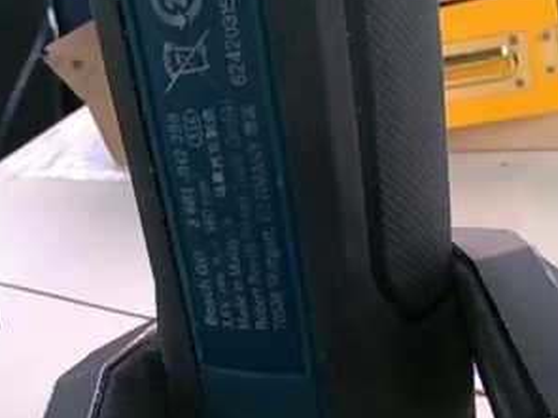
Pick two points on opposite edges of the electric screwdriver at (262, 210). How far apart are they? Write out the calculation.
Real size ~ 3.1 cm
Edge pixels: (142, 221), (448, 195)
Apparent size = sqrt((448 - 142)**2 + (221 - 195)**2) = 307 px
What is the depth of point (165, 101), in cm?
6.6
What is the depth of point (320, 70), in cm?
6.4
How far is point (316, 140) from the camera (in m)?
0.065
